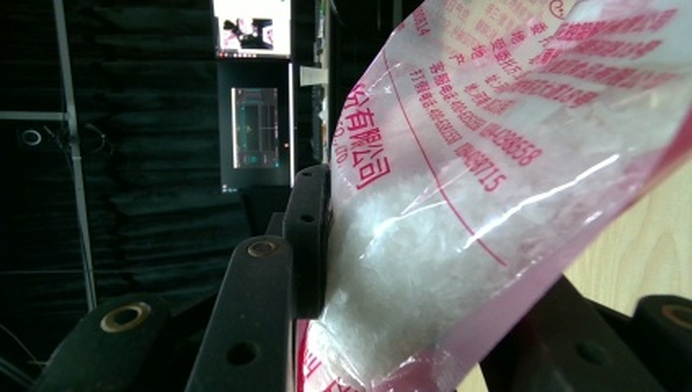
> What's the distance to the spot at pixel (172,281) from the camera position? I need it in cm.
222.1 centimetres
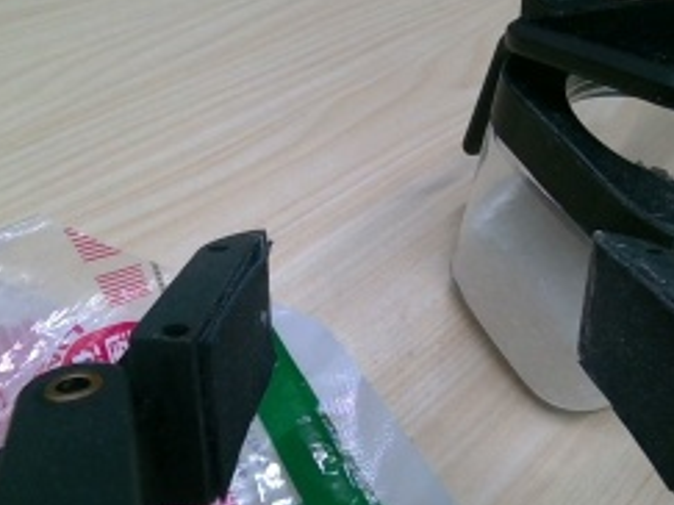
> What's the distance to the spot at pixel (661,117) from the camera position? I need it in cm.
16.3 centimetres
